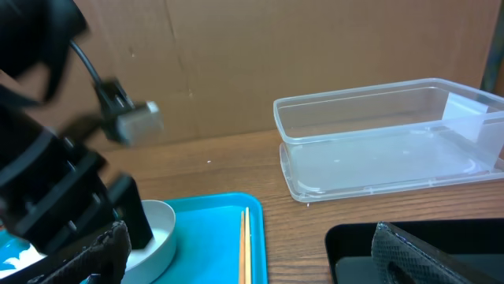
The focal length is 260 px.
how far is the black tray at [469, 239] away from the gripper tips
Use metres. 0.283 m
